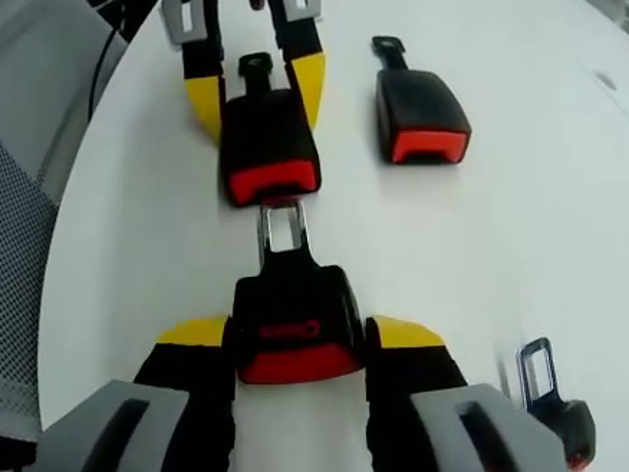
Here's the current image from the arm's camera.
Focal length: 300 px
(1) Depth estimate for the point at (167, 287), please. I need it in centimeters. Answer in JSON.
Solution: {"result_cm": 14.8}
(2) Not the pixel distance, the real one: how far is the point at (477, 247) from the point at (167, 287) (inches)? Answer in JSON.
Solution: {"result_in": 6.7}
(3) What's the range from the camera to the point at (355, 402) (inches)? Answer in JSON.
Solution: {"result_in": 4.8}
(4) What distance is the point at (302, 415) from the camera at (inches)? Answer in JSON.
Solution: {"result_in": 4.7}
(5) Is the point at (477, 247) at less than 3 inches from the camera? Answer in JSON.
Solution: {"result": false}
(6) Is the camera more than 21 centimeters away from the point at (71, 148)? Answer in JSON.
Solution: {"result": true}
